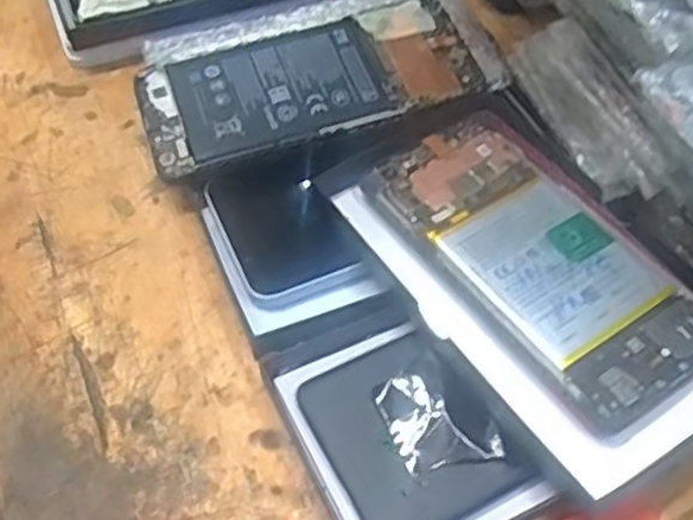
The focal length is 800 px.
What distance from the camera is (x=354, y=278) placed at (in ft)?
1.16

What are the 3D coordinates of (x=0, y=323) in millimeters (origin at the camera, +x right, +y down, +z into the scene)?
(-150, 27, 346)

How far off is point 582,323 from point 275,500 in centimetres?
13.5

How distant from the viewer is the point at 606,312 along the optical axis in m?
0.31

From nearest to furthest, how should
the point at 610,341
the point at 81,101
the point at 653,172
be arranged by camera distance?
the point at 610,341, the point at 653,172, the point at 81,101

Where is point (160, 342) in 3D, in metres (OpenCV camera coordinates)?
(-0.079, 0.035, 0.342)

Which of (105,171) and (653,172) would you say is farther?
(105,171)

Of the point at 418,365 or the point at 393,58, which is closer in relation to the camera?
the point at 418,365

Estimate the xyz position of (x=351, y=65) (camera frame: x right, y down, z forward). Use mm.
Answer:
(3, -95, 395)

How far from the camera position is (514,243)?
0.33 metres

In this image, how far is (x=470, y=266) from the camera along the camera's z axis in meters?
0.33

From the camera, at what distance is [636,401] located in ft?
0.96

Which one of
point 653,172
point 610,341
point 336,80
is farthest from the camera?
point 336,80

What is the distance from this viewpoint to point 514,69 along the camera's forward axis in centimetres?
39.8

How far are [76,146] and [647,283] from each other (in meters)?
0.28

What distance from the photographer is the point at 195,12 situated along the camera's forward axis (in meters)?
0.44

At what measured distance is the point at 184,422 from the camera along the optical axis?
12.57 inches

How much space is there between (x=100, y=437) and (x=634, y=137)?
25.1cm

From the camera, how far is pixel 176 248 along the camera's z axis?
0.37 metres

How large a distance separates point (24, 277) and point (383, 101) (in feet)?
0.61

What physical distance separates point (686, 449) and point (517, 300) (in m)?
0.08

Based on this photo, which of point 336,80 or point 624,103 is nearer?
point 624,103
